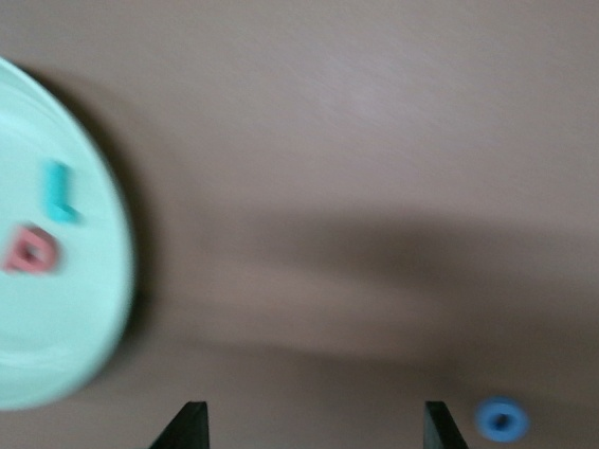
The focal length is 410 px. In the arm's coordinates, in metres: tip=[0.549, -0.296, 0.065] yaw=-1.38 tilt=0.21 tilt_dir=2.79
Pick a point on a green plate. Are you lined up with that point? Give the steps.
Green plate: pixel (65, 311)
Where the gripper would land: (337, 335)
Gap right in the image ≈ -0.159 m
Gap up in the image ≈ 0.013 m
Image right, in the arm's axes = (cos(yaw), sin(yaw)) = (cos(-1.38), sin(-1.38)) = (0.190, -0.982)
Image up, in the arm's axes = (-sin(yaw), cos(yaw)) = (0.982, 0.190)
Move = gap right · image right + gap up · image up = -0.159 · (0.190, -0.982) + 0.013 · (0.982, 0.190) = (-0.017, 0.159) m
Target = tip + move = (0.549, -0.296) + (-0.017, 0.159) = (0.532, -0.137) m
Length of the move = √((-0.017)² + 0.159²) = 0.160 m
Lined up (within 0.02 m)? 0.160 ≥ 0.02, so no
